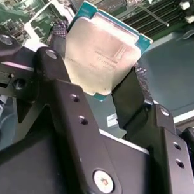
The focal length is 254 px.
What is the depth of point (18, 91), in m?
0.11
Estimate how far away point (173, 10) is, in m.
0.31
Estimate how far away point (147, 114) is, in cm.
12.2
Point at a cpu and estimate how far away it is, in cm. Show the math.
Position in the image: (103, 49)
Opposite edges: (66, 34), (128, 71)
Span in the image = sqrt((128 - 66)^2 + (71 - 34)^2) = 72 px
Physical span: about 4.2 cm
Distance = focal length * physical span / span in the image = 254 * 4.2 / 72 = 14.8 cm
